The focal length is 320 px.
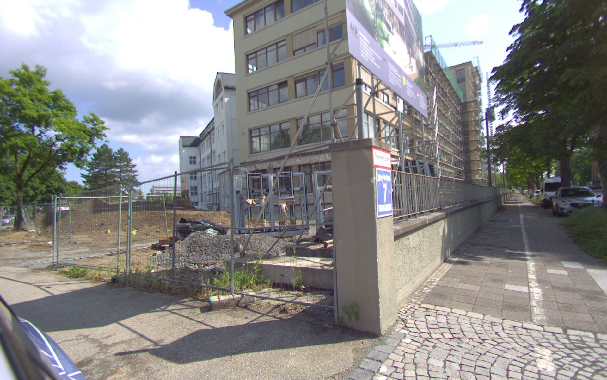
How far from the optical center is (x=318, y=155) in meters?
27.4

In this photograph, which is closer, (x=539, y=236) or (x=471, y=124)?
(x=539, y=236)

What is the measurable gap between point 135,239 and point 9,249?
540 centimetres

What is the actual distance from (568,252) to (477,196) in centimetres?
643

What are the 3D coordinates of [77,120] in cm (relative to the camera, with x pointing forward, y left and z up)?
(2394, 1678, 501)

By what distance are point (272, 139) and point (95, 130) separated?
17.1m

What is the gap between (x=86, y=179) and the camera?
77958mm

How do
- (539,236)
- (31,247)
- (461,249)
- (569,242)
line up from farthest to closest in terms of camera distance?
(31,247), (539,236), (569,242), (461,249)

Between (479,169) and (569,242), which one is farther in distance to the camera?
(479,169)

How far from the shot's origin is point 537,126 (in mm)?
21733

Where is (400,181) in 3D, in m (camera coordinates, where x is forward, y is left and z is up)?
(25.91, -8.37, 0.56)

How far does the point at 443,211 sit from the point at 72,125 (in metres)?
25.0

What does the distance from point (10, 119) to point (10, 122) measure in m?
0.21

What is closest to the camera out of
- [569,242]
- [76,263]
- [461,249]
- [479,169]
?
[461,249]

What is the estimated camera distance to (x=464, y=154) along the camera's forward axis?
6715cm

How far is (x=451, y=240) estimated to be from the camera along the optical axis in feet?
22.5

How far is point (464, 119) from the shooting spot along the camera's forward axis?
68038 millimetres

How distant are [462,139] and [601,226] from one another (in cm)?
6705

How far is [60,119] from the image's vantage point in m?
22.9

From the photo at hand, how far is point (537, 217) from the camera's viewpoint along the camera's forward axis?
54.1 feet

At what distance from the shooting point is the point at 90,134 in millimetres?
24069

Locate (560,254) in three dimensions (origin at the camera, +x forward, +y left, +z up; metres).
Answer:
(6.81, -5.65, -1.38)

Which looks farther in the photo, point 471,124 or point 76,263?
point 471,124
